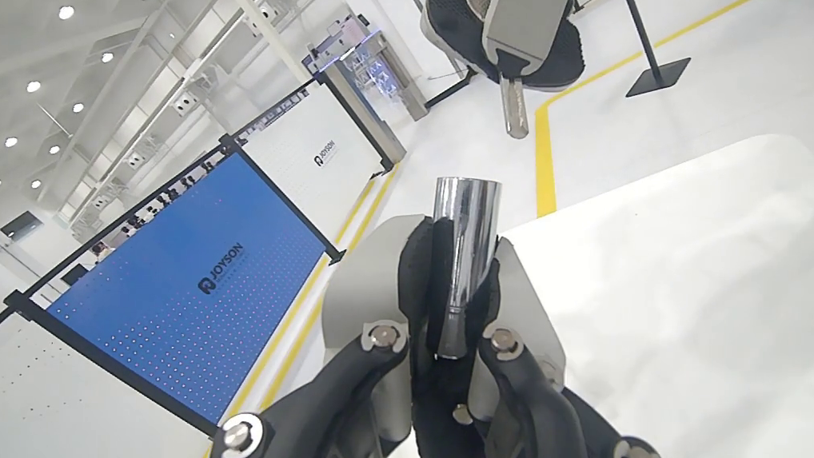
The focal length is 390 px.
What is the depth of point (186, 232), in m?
2.166
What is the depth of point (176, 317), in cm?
198.1
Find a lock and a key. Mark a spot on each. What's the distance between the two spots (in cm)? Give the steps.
Lock: at (466, 236), depth ≈ 10.1 cm
Key: at (512, 105), depth ≈ 12.3 cm
Offset in the image plane ≈ 4.6 cm
Depth offset = 12.3 − 10.1 = 2.2 cm
Total distance = √(offset in the image plane² + depth offset²) = √(4.6² + 2.2²) = 5.1 cm
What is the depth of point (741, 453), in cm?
29.4
